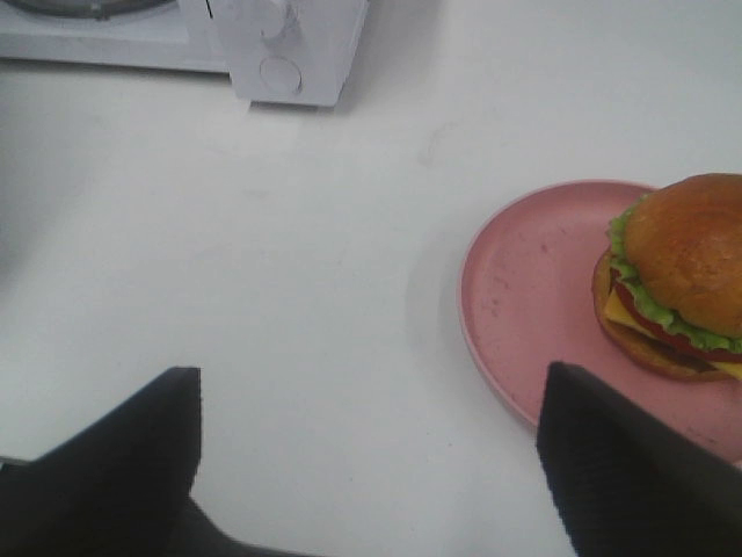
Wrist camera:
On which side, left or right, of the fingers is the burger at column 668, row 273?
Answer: right
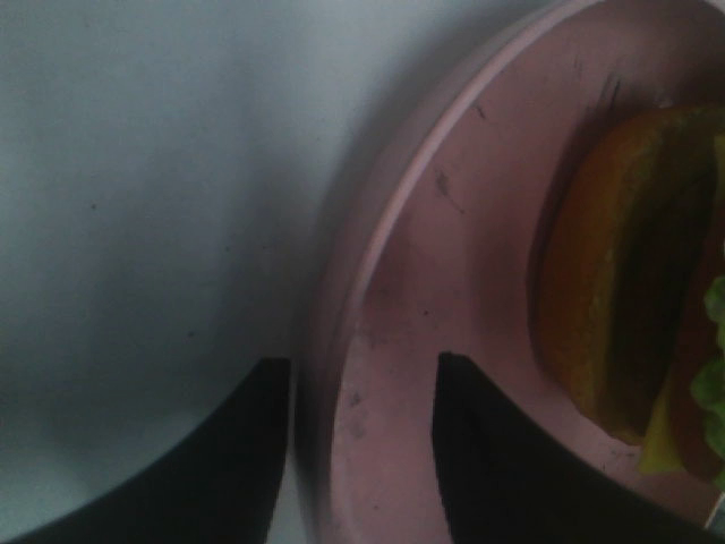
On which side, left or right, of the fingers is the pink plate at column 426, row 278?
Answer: right
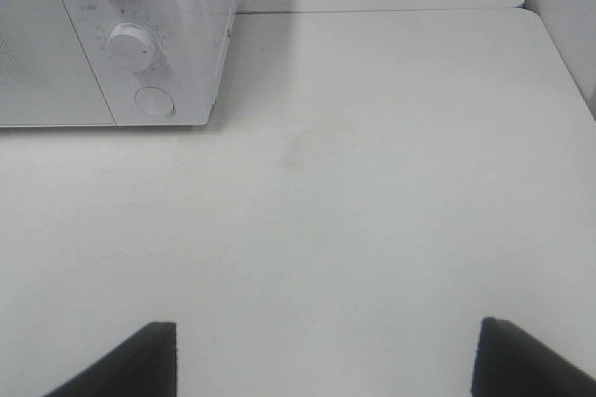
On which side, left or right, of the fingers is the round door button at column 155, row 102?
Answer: left
